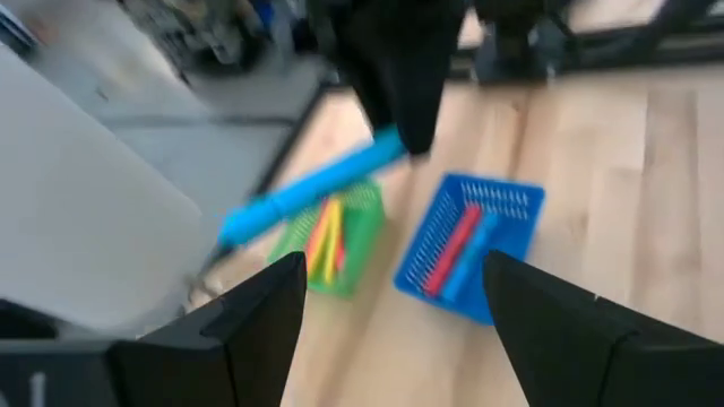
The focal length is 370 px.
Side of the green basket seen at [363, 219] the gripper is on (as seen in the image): right
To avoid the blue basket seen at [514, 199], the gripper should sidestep left.
